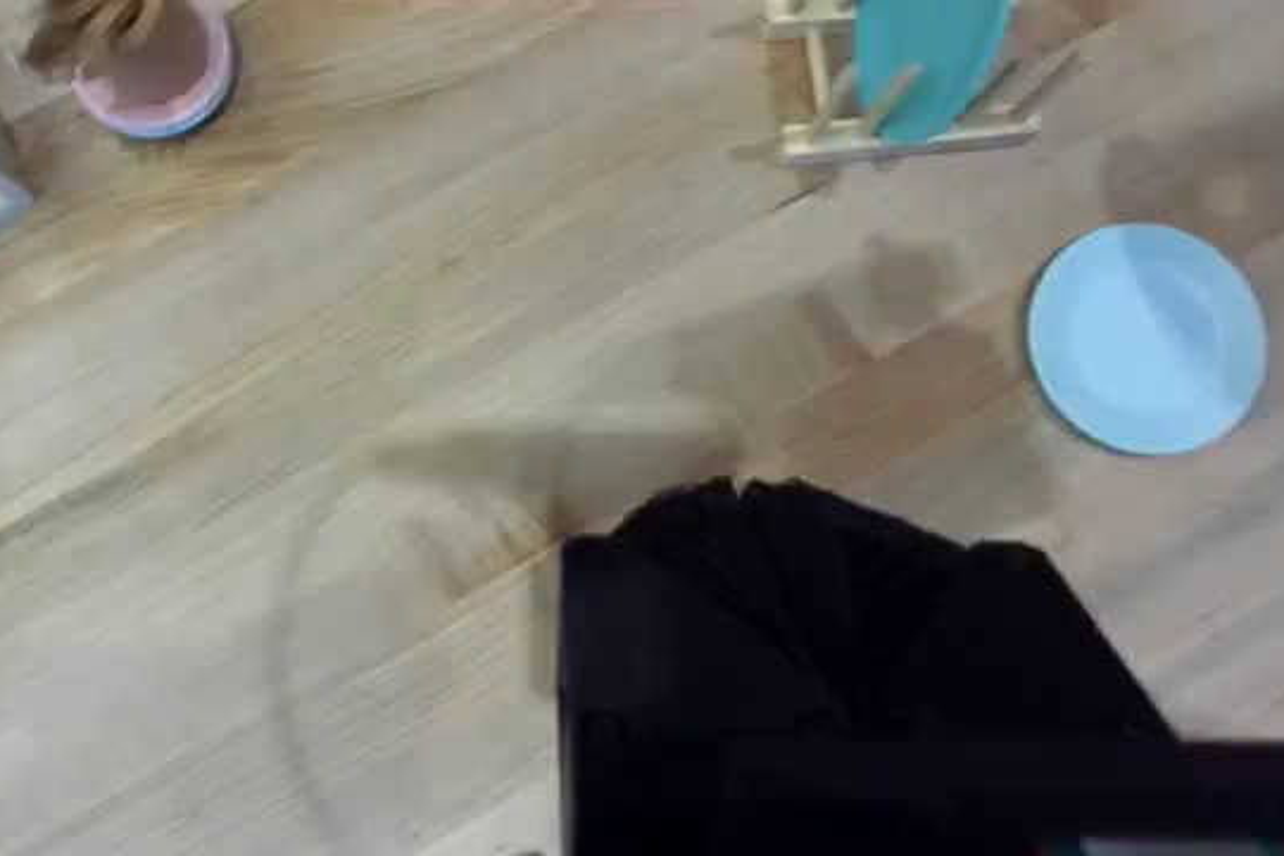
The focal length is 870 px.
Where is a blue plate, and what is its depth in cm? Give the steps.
Position in the image: (1147, 322)
Edges: (1028, 338), (1266, 338)
Size in pixels = 1266 - 1028 = 238 px
True size: about 11.5 cm
Depth = focal length * true size / size in pixels = 870 * 11.5 / 238 = 42.0 cm
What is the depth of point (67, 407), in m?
0.423
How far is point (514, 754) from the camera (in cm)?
40.5
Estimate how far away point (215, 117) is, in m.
0.439
